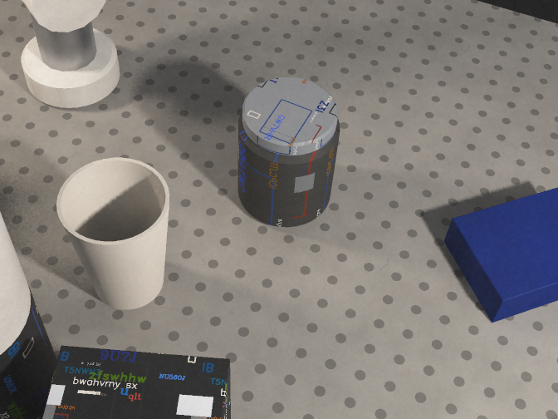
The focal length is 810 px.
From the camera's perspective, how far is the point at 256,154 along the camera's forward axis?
671mm

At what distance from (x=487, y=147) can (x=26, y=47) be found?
0.47 metres

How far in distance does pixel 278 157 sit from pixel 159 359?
240 mm

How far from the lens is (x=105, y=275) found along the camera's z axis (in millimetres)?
632

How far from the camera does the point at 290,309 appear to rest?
2.267ft

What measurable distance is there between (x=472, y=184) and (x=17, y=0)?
1.779 feet

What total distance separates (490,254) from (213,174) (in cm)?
27.0

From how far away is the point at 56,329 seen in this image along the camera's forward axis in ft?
2.20

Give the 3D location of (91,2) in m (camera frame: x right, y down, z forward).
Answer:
(-0.170, -0.188, 0.744)

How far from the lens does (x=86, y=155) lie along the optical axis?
2.576 ft

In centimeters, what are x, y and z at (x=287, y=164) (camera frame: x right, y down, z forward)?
(0.7, -3.7, 66.6)

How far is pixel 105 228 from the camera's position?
26.89 inches

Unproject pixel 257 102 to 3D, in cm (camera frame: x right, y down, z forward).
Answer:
(-1.8, -8.9, 67.9)

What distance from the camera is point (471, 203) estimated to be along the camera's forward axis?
77.0 centimetres

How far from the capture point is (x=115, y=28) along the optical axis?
89.8 cm

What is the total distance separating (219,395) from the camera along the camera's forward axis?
0.47 m

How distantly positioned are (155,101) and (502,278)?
39.0 centimetres

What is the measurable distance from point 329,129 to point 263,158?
0.194ft
